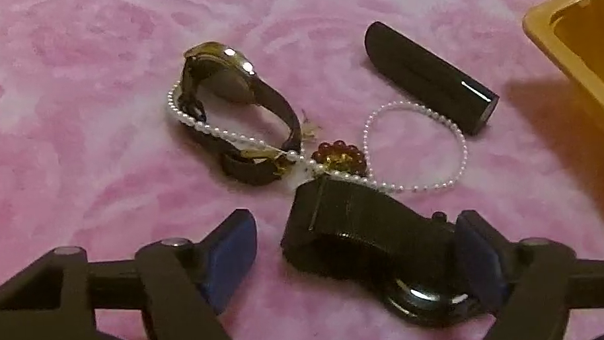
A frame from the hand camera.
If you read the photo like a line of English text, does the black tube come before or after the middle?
after
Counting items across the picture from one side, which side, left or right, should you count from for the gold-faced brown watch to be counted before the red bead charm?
left
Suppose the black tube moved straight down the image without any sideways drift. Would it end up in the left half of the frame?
no
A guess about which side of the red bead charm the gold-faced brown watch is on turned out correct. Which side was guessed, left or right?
left
